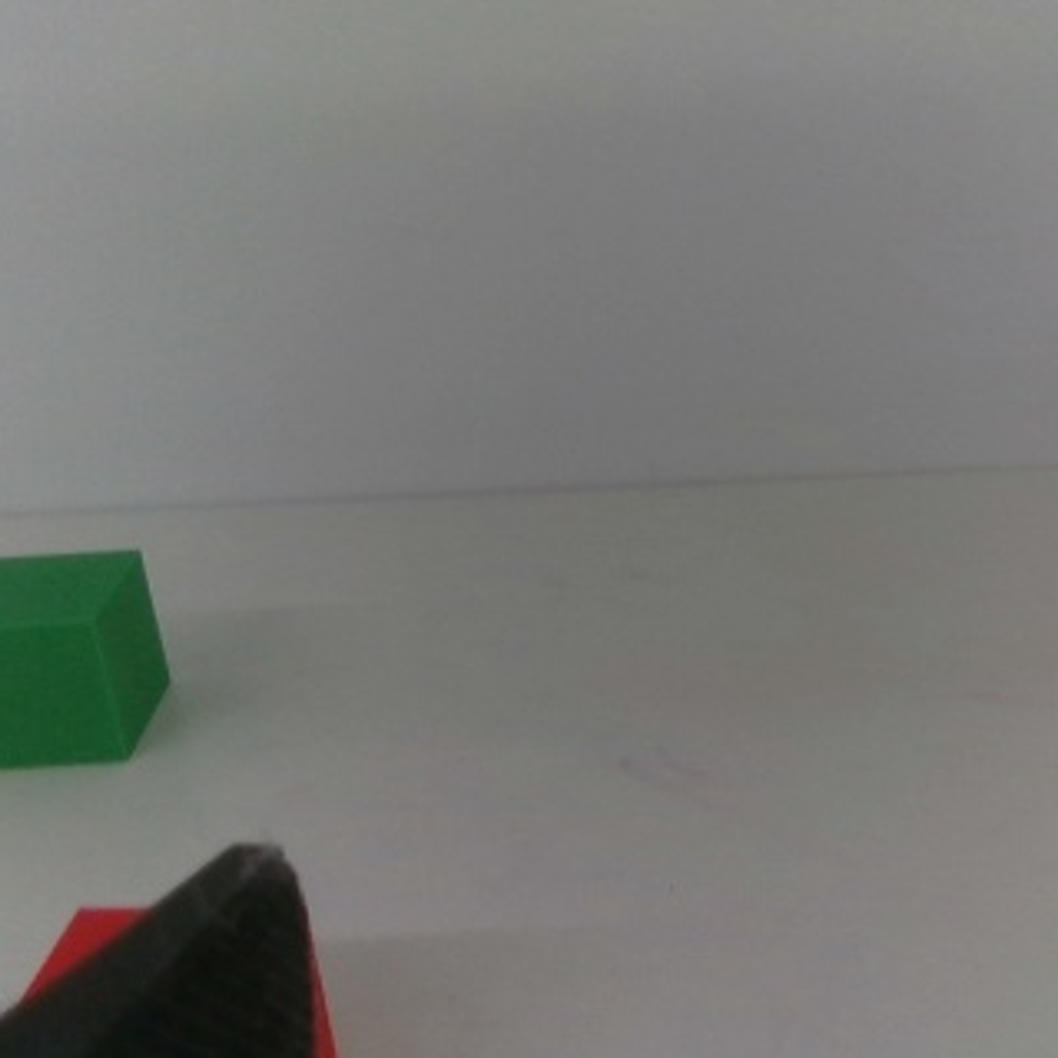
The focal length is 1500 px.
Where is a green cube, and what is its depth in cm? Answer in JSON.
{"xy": [41, 635], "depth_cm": 45.4}
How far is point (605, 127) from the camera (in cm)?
59.4
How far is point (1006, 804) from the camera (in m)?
0.435
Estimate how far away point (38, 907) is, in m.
0.401
